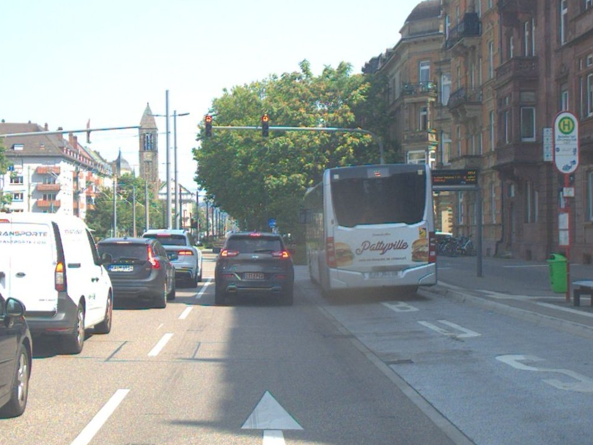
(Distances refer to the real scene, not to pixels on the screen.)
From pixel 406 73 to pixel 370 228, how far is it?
193ft

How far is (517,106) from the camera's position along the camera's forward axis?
44981 millimetres

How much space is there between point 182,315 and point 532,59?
29.5 m

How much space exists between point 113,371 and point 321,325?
7013mm

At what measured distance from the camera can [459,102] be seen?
56.5 meters

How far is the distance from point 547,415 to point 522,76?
37952 mm

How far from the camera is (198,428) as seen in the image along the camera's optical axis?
8.02m

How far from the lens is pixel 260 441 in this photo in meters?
7.53

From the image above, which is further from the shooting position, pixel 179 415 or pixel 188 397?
pixel 188 397

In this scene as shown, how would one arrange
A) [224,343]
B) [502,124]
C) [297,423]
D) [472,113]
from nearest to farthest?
1. [297,423]
2. [224,343]
3. [502,124]
4. [472,113]

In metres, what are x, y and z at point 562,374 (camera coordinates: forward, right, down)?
(10.69, 2.82, 1.54)

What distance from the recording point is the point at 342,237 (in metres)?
22.6

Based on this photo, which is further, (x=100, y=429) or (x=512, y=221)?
(x=512, y=221)

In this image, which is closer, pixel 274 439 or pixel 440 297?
pixel 274 439

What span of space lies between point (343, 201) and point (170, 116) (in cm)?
3979

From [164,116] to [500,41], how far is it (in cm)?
2086

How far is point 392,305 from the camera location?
21.4 metres

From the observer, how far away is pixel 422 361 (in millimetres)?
12417

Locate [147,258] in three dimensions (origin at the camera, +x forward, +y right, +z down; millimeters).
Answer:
(20865, -3159, 715)

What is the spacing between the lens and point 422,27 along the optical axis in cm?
7883

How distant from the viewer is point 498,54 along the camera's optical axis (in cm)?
5214

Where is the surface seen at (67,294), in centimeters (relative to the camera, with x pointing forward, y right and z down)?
(1247, -292, 88)

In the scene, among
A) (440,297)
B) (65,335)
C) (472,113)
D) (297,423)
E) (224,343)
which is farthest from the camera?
(472,113)
